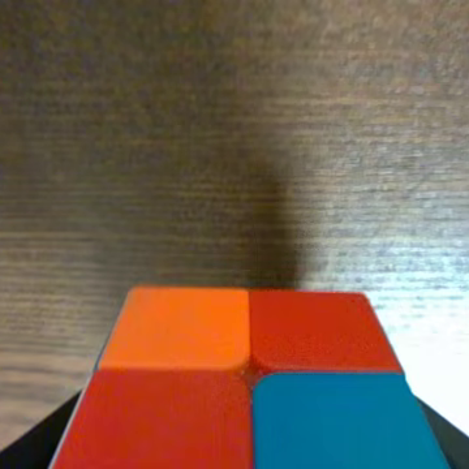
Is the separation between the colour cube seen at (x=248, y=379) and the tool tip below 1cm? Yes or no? no
